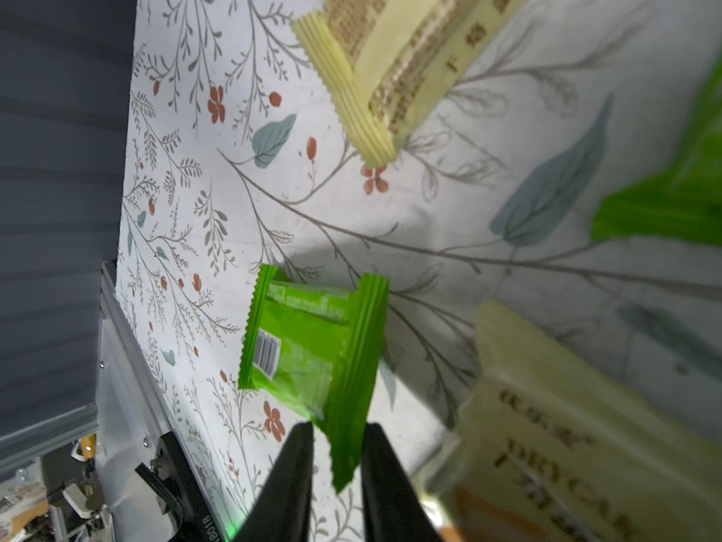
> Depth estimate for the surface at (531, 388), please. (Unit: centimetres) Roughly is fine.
6 centimetres
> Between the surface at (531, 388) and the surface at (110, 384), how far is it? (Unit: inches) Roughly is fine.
19 inches
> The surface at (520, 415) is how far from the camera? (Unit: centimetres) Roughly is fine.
7 centimetres
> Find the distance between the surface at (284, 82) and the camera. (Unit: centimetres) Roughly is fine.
12 centimetres
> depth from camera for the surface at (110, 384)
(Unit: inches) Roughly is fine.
15 inches
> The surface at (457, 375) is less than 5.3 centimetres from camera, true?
no
